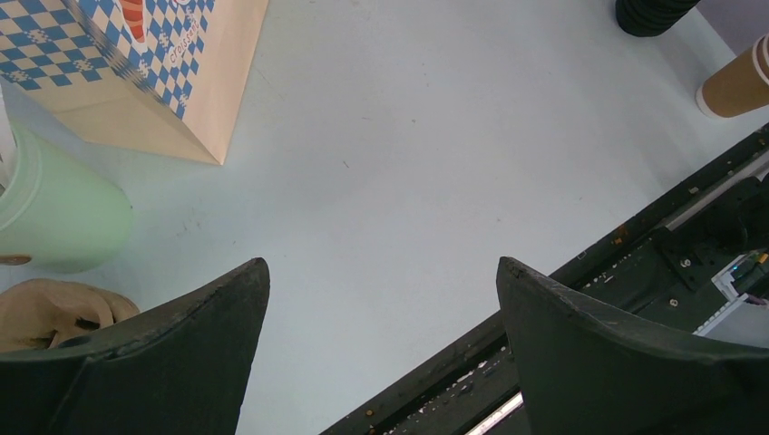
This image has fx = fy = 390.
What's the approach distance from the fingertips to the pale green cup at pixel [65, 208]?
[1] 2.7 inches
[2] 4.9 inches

2

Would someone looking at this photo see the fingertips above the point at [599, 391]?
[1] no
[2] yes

2

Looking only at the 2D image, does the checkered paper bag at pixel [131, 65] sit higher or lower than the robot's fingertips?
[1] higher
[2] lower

1

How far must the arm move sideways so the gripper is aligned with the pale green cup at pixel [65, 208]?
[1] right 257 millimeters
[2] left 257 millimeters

2

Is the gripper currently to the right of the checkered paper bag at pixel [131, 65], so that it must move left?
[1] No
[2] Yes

2

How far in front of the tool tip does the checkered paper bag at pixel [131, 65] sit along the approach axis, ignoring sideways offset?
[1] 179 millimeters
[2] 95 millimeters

1

